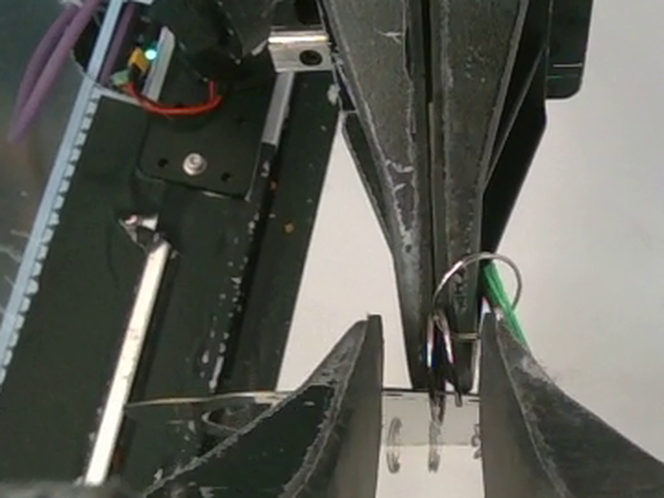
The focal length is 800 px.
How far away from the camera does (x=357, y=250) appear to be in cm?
53.3

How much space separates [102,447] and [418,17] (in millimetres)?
402

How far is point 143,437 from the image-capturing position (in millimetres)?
488

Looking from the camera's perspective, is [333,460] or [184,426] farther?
[184,426]

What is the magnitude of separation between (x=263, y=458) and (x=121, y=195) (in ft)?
1.496

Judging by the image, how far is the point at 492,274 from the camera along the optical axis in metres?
0.155

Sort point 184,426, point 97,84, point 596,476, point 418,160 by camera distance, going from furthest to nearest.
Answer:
point 97,84 → point 184,426 → point 418,160 → point 596,476

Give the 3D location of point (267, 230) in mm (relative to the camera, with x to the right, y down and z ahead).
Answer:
(-41, -12, 539)

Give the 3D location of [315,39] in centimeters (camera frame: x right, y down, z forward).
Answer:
(-0.4, -5.1, 19.8)

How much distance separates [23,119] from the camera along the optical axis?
469 mm

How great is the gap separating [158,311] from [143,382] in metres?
0.043

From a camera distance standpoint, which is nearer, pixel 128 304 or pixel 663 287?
pixel 128 304

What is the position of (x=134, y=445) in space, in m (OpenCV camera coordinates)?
(-0.114, 0.115, 0.486)

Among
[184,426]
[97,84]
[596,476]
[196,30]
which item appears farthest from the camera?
[97,84]

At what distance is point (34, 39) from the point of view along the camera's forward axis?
1.780 ft

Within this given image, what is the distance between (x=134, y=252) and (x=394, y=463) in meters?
0.207

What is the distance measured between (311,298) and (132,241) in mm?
116

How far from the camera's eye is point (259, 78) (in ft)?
1.756

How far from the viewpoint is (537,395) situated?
0.331 ft

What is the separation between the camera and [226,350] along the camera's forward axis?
505 millimetres

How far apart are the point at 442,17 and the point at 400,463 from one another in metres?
0.398

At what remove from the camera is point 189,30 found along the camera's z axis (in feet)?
1.437

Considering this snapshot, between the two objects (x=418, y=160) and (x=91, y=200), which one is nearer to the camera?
(x=418, y=160)
